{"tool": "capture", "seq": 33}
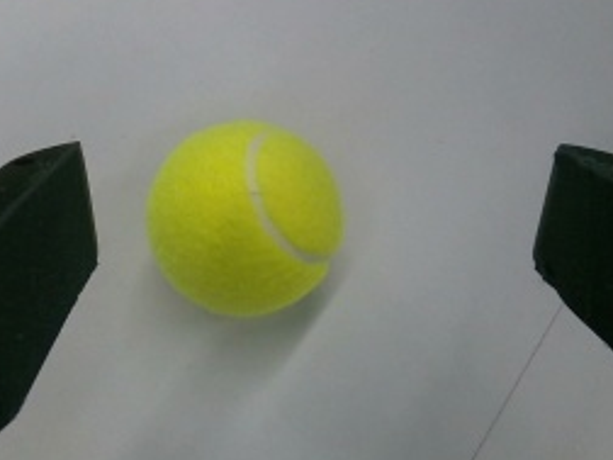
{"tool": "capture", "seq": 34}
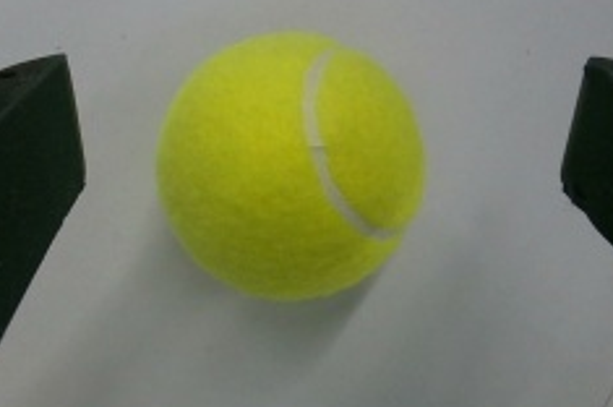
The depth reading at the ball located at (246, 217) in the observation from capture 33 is 15.1cm.
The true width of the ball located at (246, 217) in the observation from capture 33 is 6.1cm.
